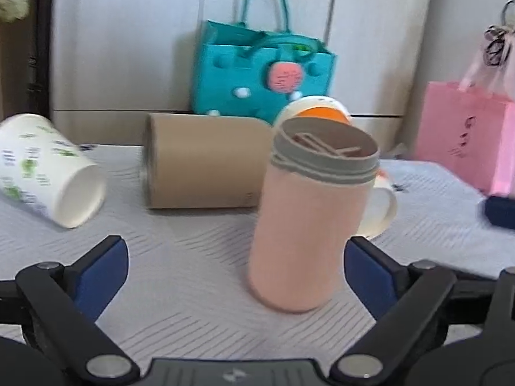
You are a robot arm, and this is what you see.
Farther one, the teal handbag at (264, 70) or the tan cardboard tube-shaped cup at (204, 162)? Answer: The teal handbag.
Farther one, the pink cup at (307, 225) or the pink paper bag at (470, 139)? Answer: The pink paper bag.
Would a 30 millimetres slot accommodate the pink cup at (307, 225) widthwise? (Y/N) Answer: N.
